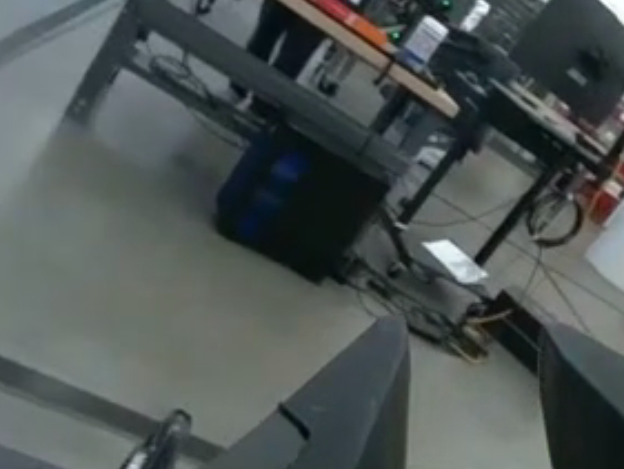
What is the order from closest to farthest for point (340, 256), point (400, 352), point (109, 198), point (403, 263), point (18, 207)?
point (400, 352)
point (18, 207)
point (109, 198)
point (340, 256)
point (403, 263)

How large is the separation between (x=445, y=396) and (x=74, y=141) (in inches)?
60.90

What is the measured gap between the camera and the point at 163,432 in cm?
29.2

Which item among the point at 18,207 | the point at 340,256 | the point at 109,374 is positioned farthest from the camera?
the point at 340,256

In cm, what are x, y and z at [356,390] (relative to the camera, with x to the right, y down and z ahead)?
(0.5, 1.7, 8.1)

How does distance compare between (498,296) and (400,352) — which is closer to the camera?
(400,352)

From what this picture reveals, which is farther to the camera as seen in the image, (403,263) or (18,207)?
(403,263)

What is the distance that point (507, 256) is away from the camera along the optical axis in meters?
3.814

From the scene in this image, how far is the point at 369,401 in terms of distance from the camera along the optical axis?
0.255ft

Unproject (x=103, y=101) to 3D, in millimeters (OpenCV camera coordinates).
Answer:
(-801, -521, 2931)

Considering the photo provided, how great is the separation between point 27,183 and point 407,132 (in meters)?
1.401

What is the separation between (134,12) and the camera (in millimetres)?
2762

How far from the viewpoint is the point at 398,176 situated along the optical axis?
9.233 ft

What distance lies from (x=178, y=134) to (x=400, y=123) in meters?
0.935

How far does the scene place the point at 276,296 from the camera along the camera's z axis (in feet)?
8.093

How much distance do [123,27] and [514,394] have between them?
205.1cm

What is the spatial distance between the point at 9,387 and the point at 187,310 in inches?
24.51

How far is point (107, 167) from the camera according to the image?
2562 mm

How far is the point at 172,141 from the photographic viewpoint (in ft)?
9.901

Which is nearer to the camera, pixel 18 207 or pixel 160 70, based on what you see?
pixel 18 207

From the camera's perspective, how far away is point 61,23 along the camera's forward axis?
3376mm

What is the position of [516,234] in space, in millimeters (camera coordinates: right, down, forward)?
(1200, 1, 4099)

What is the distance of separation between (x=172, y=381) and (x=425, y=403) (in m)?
0.898
